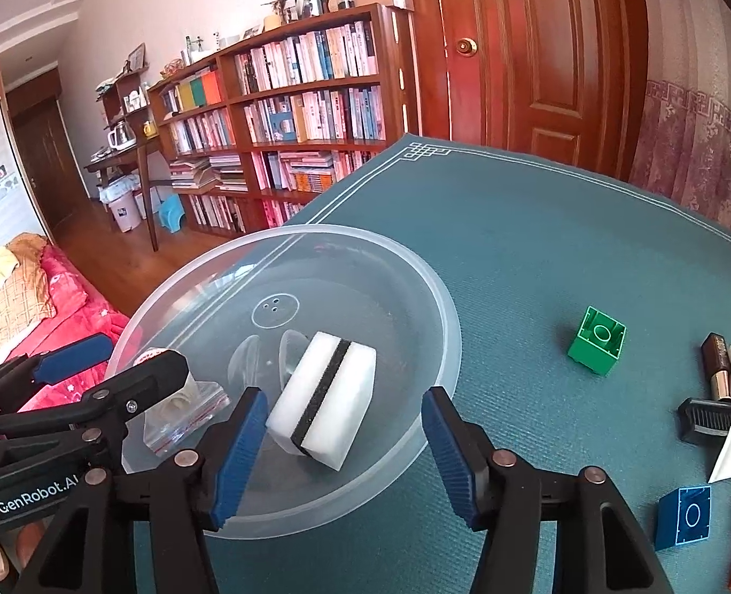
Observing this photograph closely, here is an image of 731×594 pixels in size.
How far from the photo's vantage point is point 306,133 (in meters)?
1.23

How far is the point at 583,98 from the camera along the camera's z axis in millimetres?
741

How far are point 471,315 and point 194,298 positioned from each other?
0.694 ft

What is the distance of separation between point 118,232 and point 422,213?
312.2 cm

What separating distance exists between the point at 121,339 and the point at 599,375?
32.6cm

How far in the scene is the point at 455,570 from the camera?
104mm

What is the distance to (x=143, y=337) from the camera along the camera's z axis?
203 mm

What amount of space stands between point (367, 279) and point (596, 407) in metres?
0.17

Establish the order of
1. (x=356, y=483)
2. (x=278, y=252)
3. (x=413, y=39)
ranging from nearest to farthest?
(x=356, y=483)
(x=278, y=252)
(x=413, y=39)

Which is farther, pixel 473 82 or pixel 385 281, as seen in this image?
pixel 473 82

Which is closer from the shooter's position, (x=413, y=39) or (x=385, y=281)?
(x=385, y=281)

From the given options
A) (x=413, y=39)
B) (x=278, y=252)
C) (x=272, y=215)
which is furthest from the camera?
(x=272, y=215)

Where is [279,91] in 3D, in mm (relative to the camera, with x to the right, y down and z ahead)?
(-333, -846, 1119)

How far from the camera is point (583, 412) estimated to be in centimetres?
15.0

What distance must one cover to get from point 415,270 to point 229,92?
1.52 metres

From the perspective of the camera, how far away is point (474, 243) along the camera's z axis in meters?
0.28

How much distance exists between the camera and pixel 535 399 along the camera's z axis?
0.534 feet

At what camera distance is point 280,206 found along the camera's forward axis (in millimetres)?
1559

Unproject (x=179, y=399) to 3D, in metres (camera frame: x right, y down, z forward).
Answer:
(-0.103, 0.057, 0.155)

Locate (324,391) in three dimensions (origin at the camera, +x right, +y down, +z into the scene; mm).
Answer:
(-18, 41, 137)

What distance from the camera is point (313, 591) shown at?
10.1 cm

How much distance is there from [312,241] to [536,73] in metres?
1.05

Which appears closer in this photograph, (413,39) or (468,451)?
(468,451)
